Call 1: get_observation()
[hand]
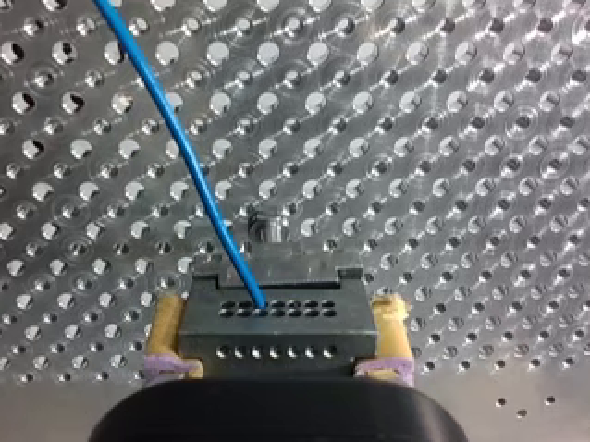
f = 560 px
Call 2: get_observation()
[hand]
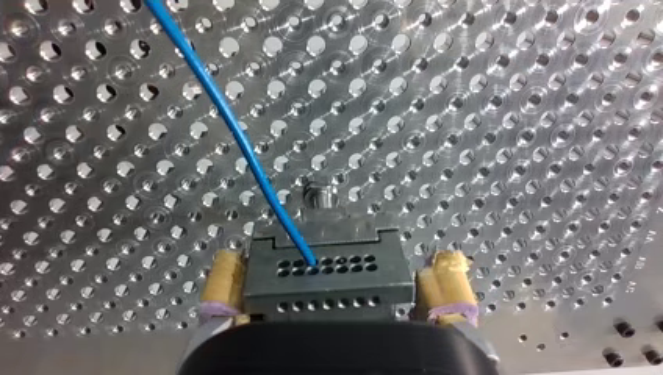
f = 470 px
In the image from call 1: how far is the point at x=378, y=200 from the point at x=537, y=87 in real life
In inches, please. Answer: 3 inches
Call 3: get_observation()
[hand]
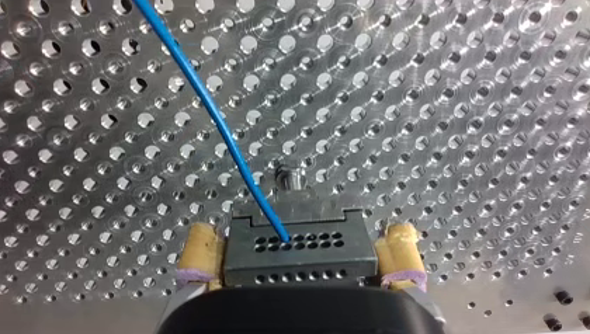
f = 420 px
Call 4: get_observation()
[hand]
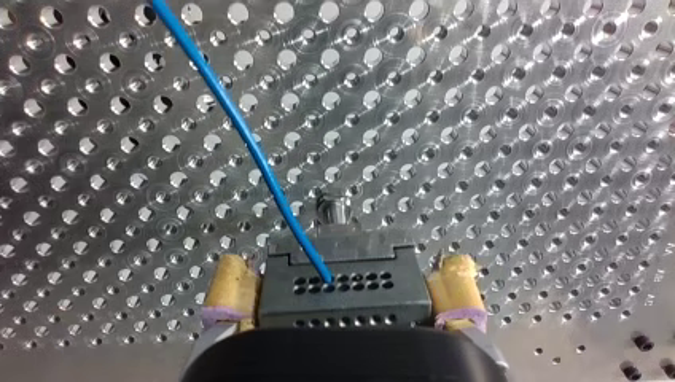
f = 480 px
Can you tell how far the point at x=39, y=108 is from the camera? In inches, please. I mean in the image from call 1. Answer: 9 inches
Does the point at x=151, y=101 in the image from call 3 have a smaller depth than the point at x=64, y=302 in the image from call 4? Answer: yes
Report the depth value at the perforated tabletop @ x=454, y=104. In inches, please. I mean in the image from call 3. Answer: 10 inches
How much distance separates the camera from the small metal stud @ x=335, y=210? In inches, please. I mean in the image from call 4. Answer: 10 inches
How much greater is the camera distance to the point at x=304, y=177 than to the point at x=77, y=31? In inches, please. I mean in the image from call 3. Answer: 2 inches
